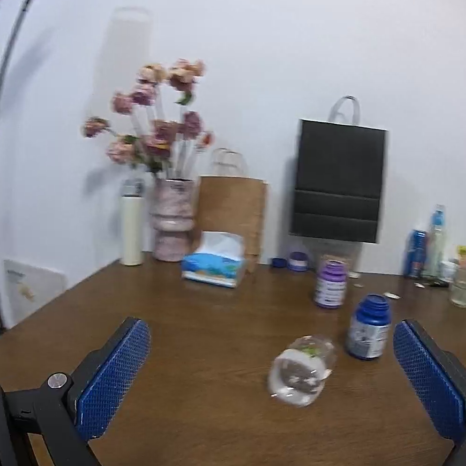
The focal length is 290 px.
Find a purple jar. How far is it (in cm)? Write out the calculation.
Position in the image: (333, 274)
Edges: (327, 307), (335, 261)
Size in pixels = √((335 - 327)² + (307 - 261)²) = 47 px
Physical size ≈ 10.6 cm
Distance = focal length · physical size / size in pixels = 290 · 10.6 / 47 = 65.4 cm
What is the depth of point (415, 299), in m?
0.72
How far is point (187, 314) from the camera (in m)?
0.52
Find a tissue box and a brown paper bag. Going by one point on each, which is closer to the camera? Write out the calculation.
Tissue box: pixel (216, 261), depth ≈ 69.5 cm
Brown paper bag: pixel (229, 202), depth ≈ 83.5 cm
Depths: 69.5 < 83.5
Closer: tissue box
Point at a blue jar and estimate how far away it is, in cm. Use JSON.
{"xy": [370, 323], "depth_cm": 41.5}
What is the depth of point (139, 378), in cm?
31.7
